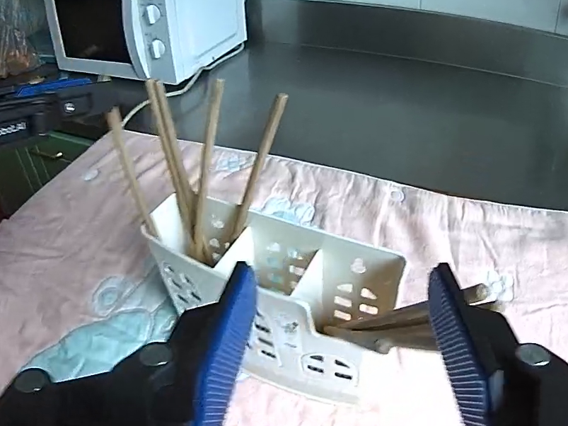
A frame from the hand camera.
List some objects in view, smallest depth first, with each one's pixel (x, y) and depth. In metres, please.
- white plastic basket: [309, 279]; 0.304 m
- wooden chopstick: [180, 183]; 0.336 m

